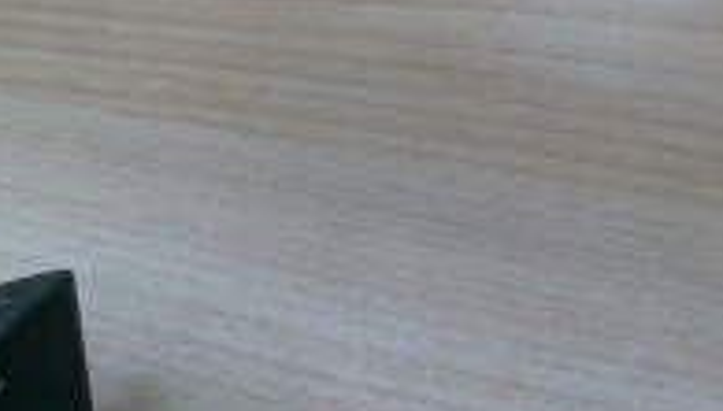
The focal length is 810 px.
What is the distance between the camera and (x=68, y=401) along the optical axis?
7.8 centimetres

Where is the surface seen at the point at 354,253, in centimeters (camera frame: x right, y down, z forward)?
(-0.1, 0.7, 10.9)

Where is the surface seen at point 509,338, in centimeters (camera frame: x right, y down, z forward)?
(1.9, 1.7, 10.1)

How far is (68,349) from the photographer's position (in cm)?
7.8

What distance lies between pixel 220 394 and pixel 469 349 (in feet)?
0.103

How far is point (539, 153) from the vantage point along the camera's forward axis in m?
0.115

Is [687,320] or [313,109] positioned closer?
[687,320]

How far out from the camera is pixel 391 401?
9.8cm

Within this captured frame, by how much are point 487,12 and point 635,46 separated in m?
0.024

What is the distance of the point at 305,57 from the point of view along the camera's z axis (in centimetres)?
12.6

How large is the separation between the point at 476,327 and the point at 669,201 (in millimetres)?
33

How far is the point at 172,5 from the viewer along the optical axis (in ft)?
0.436

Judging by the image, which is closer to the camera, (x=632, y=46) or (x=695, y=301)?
(x=695, y=301)

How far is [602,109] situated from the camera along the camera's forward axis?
0.118 m

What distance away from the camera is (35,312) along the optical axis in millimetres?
74

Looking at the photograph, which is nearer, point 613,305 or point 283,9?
point 613,305

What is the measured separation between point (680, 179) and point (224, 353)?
0.218 feet

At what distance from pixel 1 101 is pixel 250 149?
0.129 ft

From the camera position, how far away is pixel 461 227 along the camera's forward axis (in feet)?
0.360

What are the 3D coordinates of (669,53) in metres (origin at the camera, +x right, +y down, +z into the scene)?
(0.047, -0.023, 0.122)
